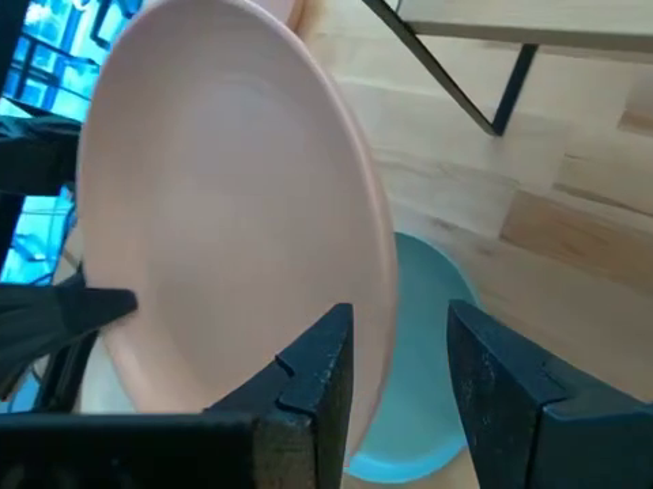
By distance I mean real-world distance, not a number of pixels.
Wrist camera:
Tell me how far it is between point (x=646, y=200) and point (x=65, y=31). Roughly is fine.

362 centimeters.

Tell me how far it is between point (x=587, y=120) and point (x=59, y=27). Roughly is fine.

360 centimeters.

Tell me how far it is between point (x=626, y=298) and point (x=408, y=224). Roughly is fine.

16 centimeters.

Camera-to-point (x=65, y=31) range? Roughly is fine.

300 centimeters.

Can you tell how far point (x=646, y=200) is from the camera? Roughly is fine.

25 centimeters.

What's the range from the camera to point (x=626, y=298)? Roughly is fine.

25 centimeters.

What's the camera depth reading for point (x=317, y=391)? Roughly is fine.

6 centimeters.

